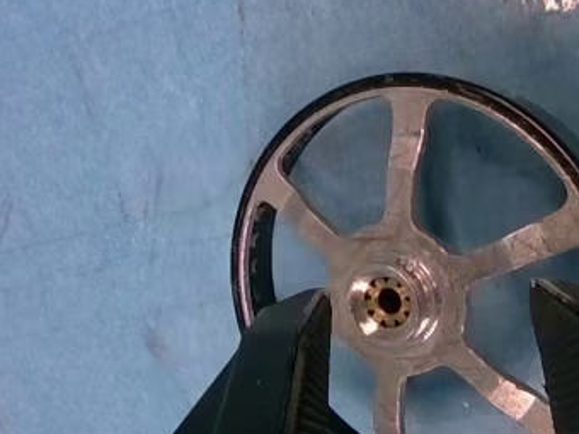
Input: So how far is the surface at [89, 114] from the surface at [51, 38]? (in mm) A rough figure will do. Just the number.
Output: 21
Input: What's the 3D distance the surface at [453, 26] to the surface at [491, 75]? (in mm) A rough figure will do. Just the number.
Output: 13
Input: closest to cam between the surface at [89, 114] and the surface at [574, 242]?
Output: surface at [574, 242]
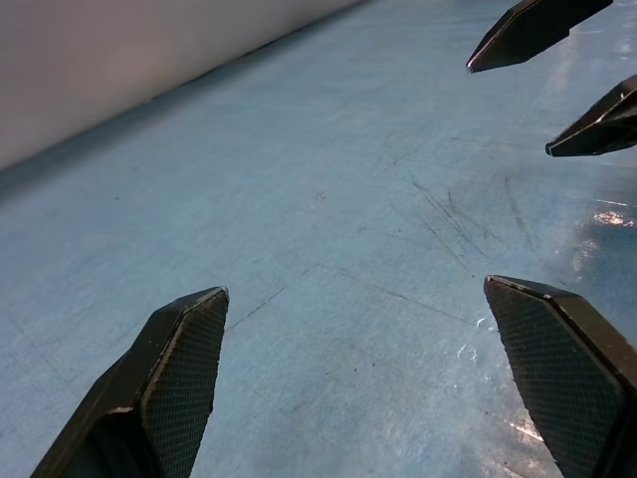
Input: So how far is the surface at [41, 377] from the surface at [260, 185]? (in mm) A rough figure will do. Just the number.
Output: 181
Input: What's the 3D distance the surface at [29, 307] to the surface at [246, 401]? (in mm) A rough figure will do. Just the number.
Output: 184
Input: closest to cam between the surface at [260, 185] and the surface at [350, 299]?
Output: surface at [350, 299]
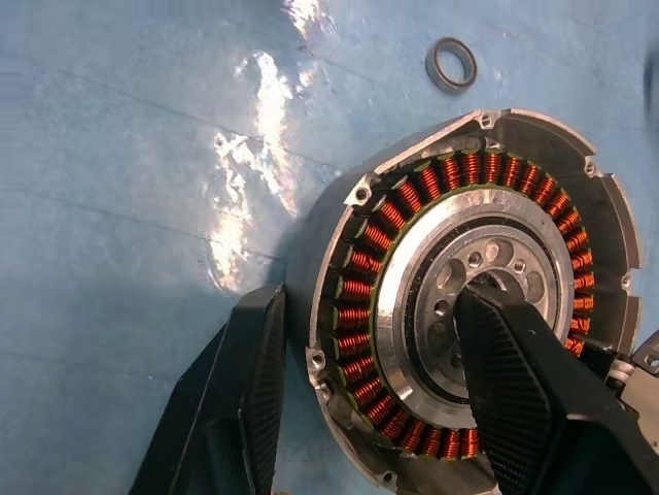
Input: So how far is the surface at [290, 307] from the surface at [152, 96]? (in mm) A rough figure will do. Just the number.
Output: 71
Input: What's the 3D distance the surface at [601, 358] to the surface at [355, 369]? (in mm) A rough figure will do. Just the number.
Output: 73
